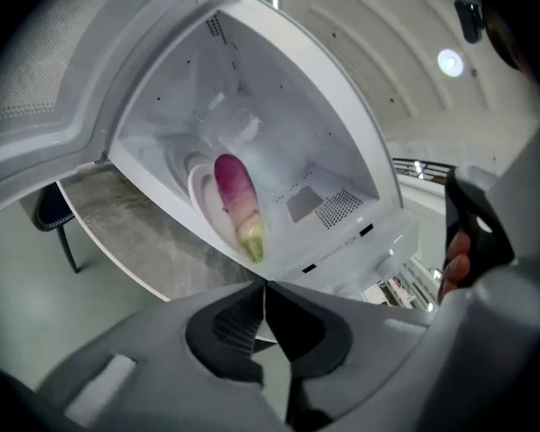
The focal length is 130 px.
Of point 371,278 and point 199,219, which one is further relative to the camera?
point 371,278

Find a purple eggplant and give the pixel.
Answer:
[234, 188]

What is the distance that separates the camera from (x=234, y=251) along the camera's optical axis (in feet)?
0.55

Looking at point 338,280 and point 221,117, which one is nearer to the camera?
point 338,280

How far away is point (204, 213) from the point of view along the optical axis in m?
0.15

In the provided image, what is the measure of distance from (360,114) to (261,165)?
0.31 metres

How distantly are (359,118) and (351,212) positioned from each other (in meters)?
0.12

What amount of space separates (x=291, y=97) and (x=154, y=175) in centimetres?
23.3

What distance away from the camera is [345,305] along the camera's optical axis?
6.3cm

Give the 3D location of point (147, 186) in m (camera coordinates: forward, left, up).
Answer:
(0.118, 0.137, 0.034)

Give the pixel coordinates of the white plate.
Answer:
[199,188]

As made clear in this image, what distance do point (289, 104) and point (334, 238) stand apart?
0.24 meters

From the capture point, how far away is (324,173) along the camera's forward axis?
11.87 inches

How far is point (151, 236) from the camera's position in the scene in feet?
0.40

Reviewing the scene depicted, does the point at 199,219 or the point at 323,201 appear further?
the point at 323,201

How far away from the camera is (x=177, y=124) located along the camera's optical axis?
0.657 feet

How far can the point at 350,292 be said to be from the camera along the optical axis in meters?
0.20

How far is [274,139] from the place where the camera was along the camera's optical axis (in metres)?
0.35

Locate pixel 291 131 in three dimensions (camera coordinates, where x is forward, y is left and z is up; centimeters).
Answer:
(30.9, -5.4, 21.4)
